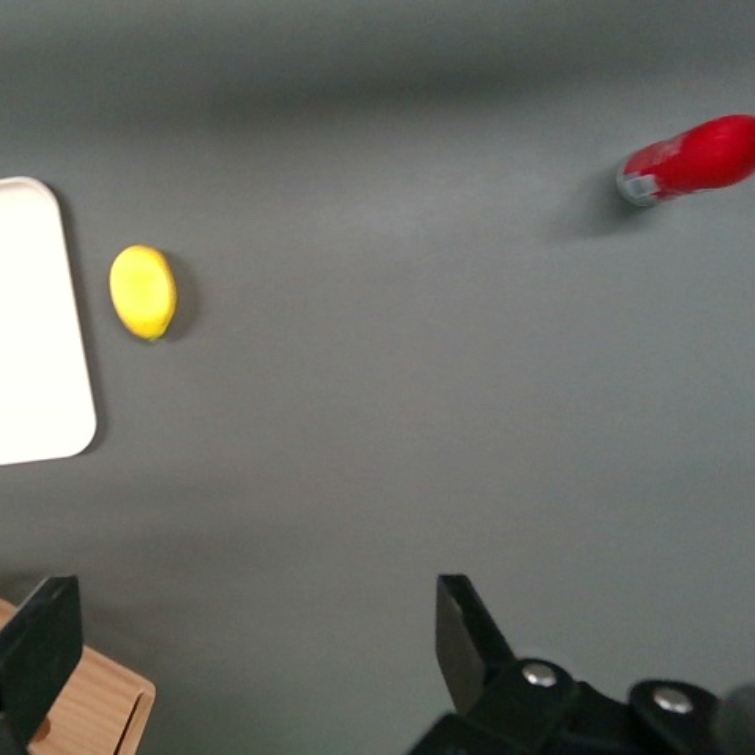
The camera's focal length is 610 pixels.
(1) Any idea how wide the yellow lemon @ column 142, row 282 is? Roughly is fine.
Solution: Edge to edge, the yellow lemon @ column 142, row 282 spans 0.06 meters.
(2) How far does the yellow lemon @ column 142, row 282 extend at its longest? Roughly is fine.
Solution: The span of the yellow lemon @ column 142, row 282 along its longest direction is 0.08 meters.
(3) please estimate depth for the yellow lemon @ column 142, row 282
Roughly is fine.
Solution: Judging by eye, the yellow lemon @ column 142, row 282 is 0.54 meters from the camera.
